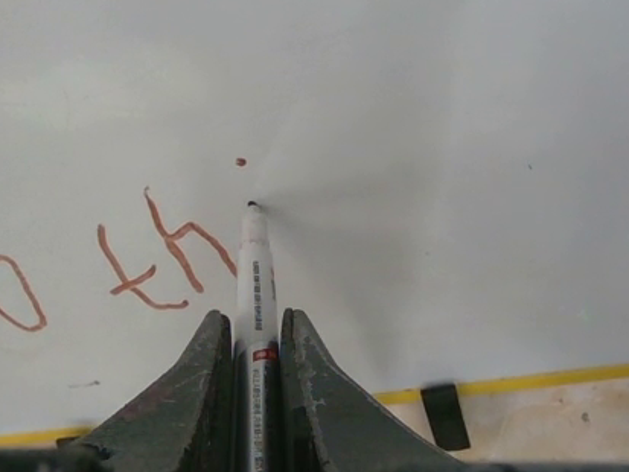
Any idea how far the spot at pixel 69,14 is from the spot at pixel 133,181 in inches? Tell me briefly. 2.2 inches or so.
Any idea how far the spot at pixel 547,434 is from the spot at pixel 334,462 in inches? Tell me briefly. 8.7 inches or so.
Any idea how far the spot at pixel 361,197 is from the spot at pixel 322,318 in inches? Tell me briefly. 2.1 inches or so.
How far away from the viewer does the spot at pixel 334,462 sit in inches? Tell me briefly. Estimated at 2.8 inches.
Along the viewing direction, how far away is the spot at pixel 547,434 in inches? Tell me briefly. 10.5 inches, roughly.
